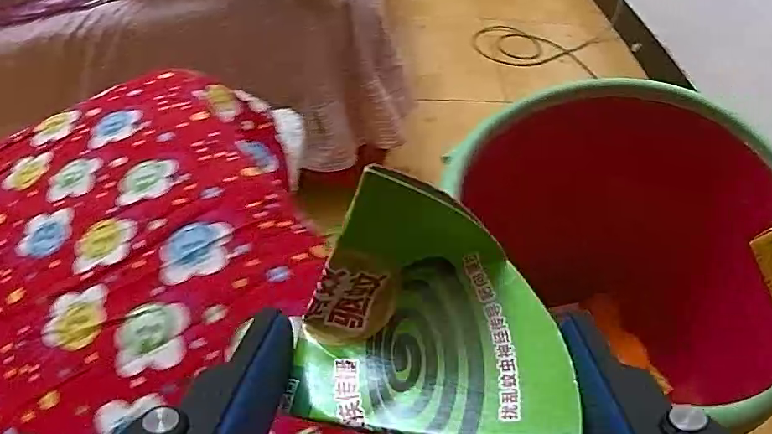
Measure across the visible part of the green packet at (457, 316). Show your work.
Physical size ≈ 5.5 cm
Endpoints: (318, 287), (561, 338)
Size in the image = √((561 - 318)² + (338 - 287)²) = 248 px
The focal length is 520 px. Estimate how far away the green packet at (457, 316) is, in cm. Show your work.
Depth = focal length · physical size / size in the image = 520 · 5.5 / 248 = 11.5 cm
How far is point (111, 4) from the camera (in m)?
0.72
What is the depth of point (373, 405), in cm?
10.2
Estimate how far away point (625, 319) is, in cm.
45.7
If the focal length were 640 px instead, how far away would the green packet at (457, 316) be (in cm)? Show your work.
Depth = focal length · physical size / size in the image = 640 · 5.5 / 248 = 14.2 cm
